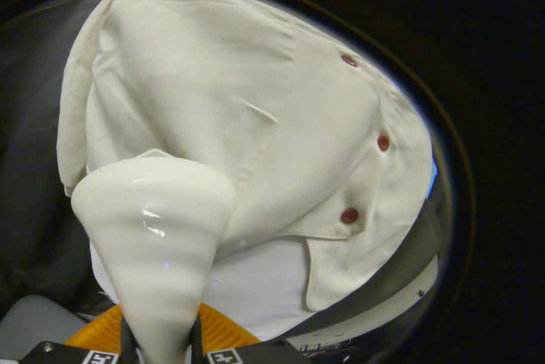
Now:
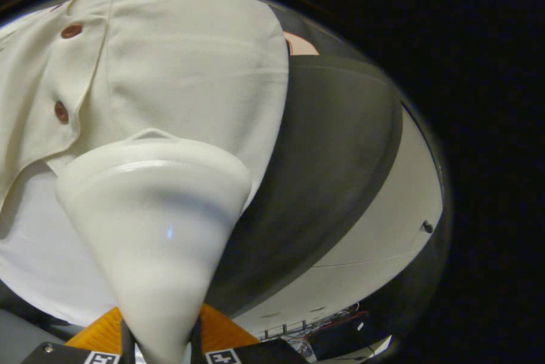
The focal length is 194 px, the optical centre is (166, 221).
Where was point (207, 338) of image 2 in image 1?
on the gripper
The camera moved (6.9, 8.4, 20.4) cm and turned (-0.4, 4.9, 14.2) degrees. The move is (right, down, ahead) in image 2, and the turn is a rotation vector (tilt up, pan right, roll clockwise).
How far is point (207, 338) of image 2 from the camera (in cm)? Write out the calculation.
Same point in image 1: it moves with the camera, so can't triangulate
Depth by eye ≈ 8.2 cm
